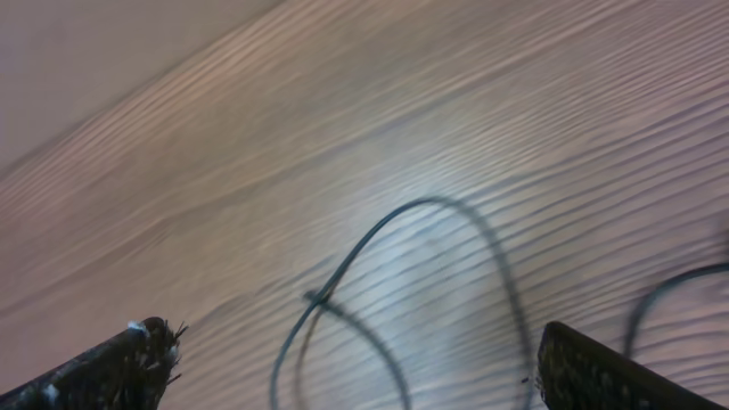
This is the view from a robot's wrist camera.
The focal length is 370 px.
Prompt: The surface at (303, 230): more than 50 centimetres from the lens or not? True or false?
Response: false

